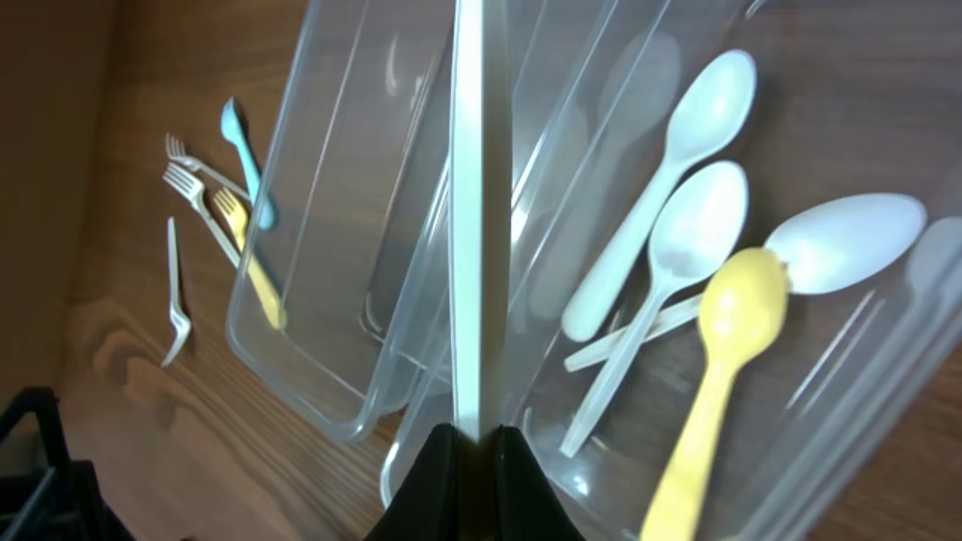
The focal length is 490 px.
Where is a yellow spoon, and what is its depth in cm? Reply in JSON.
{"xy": [746, 292], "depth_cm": 21.6}
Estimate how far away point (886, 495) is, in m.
0.200
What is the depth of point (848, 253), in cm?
20.6
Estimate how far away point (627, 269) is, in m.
0.258
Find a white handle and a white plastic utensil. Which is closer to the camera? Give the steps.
White handle: pixel (592, 301), depth ≈ 26.7 cm
White plastic utensil: pixel (696, 232), depth ≈ 23.2 cm
Comparison: 23.2 < 26.7
Answer: white plastic utensil
